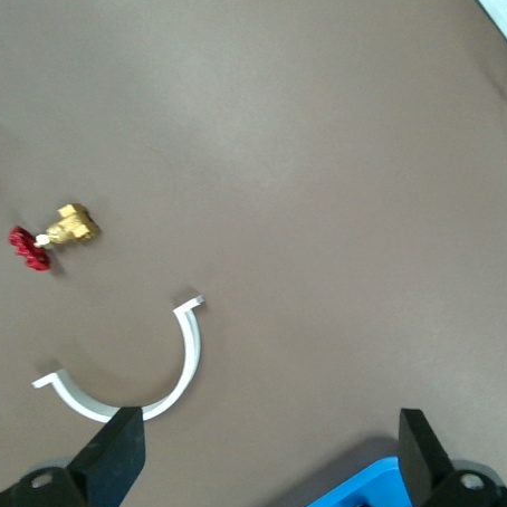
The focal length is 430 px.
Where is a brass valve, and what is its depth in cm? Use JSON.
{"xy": [75, 227], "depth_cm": 44.1}
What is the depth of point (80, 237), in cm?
44.5
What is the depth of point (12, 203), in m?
0.462
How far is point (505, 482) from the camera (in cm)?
48.0
